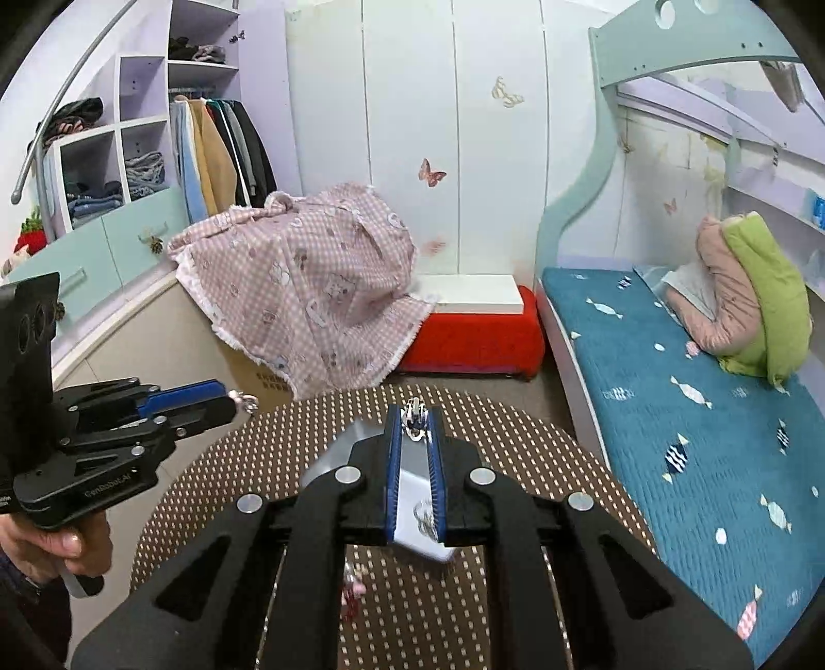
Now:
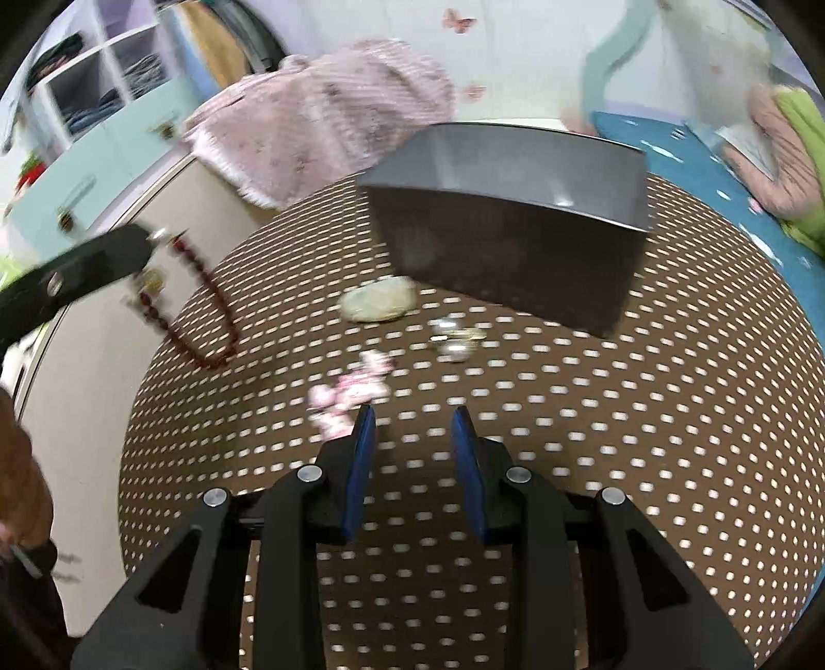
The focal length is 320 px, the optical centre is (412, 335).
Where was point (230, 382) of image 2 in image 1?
hidden
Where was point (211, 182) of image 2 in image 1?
[190, 308]
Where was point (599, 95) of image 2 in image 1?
[553, 251]
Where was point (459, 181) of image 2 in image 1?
hidden
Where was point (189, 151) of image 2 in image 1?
[173, 272]
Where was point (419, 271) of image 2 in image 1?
hidden
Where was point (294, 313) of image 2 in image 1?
hidden
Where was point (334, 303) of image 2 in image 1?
hidden
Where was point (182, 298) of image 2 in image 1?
hidden
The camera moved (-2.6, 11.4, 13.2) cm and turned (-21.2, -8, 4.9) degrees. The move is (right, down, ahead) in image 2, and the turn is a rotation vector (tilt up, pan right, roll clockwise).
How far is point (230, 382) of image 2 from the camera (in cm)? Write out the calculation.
In image 1: hidden, so can't triangulate
Depth ≈ 18.3 cm
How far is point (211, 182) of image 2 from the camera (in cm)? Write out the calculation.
In image 1: (190, 308)
Lens distortion: too large to triangulate
Depth ≈ 75.6 cm
